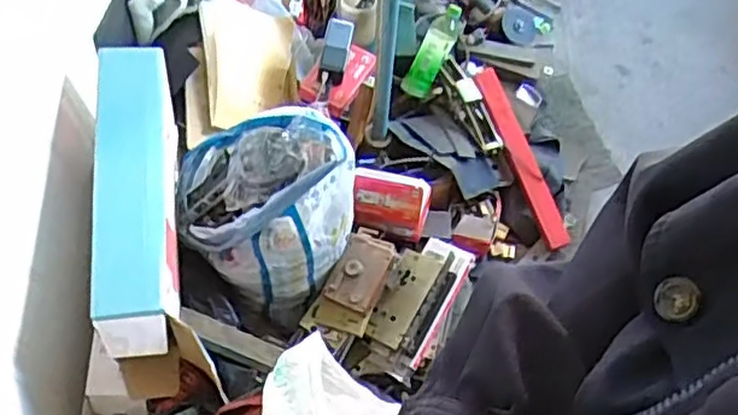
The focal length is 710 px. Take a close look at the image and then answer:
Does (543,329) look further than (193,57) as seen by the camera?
No

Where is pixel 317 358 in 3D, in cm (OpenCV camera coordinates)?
(-7.1, 21.0, 98.9)

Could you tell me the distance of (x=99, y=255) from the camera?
908 mm

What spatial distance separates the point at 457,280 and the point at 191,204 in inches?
19.22

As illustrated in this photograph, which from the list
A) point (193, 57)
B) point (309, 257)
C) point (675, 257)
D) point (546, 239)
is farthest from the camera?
point (546, 239)

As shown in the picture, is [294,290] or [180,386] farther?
[294,290]

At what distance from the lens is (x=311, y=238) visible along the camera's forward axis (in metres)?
1.121

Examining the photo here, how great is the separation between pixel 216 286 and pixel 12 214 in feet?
1.131

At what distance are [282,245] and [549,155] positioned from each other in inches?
25.67

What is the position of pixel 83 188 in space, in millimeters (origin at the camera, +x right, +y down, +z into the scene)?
(-428, -28, 1071)

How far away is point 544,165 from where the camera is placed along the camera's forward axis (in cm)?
146.8

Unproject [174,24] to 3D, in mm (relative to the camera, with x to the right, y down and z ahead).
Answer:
(-336, -315, 1231)

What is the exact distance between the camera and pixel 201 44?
1.262 metres

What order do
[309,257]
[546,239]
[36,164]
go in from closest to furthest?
[36,164], [309,257], [546,239]

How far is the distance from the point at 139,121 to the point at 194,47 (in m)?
0.258

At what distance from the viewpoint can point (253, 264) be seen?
1.135 metres

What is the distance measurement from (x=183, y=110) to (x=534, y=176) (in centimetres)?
70.2

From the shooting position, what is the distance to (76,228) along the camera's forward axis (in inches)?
40.88

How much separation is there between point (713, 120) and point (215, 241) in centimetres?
99.1

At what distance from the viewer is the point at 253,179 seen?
3.526ft

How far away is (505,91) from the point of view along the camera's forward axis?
57.58 inches

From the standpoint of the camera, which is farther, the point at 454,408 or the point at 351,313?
the point at 351,313

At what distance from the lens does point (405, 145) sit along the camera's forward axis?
1.445 meters
